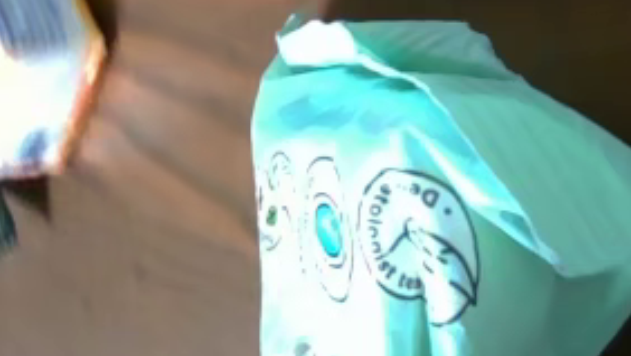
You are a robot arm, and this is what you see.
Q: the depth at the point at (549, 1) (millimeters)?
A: 89mm
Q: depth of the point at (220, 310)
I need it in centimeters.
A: 16.2cm
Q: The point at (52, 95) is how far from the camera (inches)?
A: 7.3in
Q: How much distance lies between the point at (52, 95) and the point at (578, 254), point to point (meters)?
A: 0.149m
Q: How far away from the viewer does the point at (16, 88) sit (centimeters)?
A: 17.7cm
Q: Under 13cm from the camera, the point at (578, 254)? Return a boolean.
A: True
